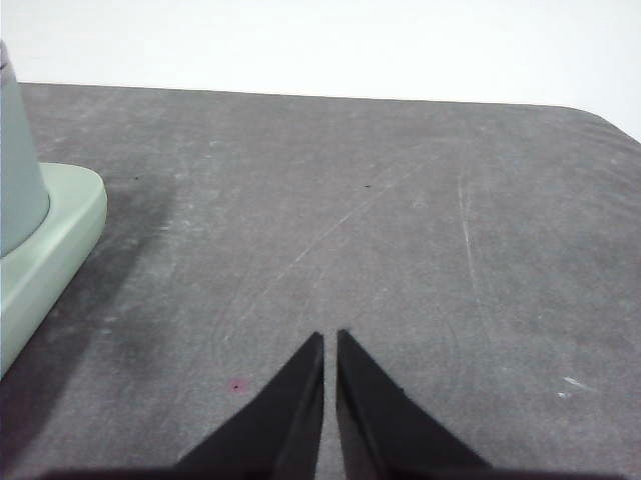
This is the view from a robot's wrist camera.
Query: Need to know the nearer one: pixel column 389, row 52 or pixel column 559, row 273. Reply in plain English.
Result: Of the two, pixel column 389, row 52 and pixel column 559, row 273, the one nearest the camera is pixel column 559, row 273.
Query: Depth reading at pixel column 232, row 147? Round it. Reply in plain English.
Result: The distance between the lens and pixel column 232, row 147 is 51 cm.
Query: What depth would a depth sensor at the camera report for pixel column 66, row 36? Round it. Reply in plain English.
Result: Pixel column 66, row 36 lies at roughly 64 cm from the camera.
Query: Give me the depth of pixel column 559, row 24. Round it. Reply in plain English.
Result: The z-distance from the camera to pixel column 559, row 24 is 64 cm.
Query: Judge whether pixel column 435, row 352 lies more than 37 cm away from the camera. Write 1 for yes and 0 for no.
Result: 0
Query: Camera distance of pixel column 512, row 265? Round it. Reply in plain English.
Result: From the viewpoint of this photo, pixel column 512, row 265 is 35 cm away.
